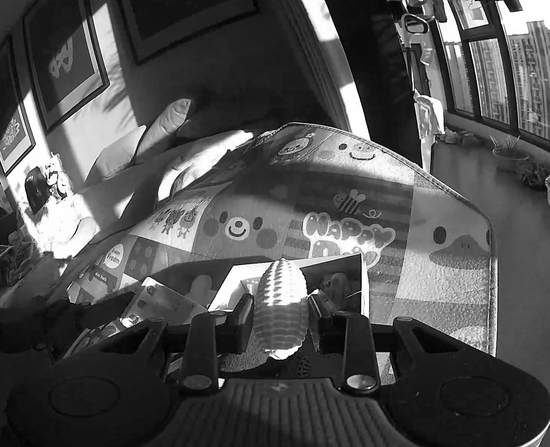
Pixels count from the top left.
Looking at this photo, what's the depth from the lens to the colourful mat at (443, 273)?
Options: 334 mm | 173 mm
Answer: 334 mm
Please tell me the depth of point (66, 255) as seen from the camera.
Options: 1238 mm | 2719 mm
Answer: 1238 mm
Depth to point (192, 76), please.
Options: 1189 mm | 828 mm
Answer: 1189 mm
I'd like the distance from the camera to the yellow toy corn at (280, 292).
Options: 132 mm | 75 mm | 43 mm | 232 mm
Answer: 132 mm
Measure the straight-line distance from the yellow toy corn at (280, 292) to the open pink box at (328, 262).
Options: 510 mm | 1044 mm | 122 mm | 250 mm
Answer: 250 mm
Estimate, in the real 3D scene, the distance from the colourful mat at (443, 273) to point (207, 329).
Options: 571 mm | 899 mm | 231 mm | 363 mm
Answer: 363 mm
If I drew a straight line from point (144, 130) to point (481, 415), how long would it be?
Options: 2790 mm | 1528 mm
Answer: 1528 mm
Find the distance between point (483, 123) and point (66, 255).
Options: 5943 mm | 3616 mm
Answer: 3616 mm
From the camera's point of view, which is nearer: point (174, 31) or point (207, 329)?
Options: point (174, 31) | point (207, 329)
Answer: point (207, 329)
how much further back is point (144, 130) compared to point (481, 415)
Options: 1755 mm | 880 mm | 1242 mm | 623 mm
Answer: 1242 mm
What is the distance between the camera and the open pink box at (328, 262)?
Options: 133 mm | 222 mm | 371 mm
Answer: 371 mm
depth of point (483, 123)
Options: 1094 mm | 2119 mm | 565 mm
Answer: 2119 mm
